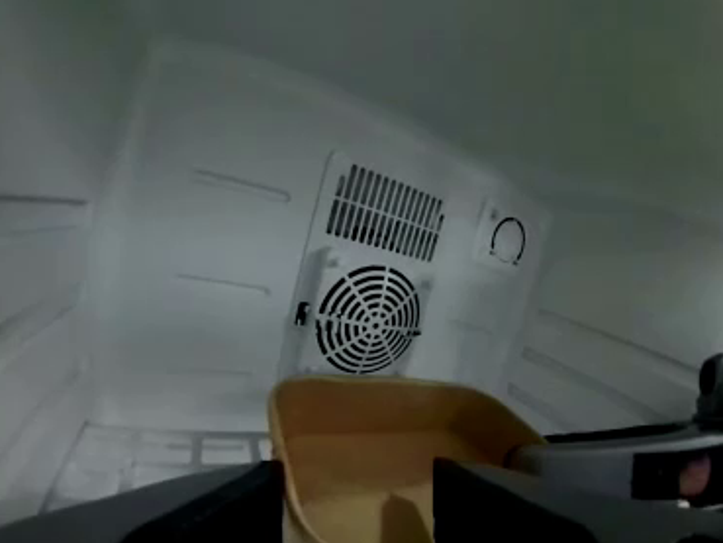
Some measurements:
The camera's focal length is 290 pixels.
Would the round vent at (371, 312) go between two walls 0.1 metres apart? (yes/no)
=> Yes
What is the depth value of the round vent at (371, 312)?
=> It's roughly 0.196 metres from the lens.
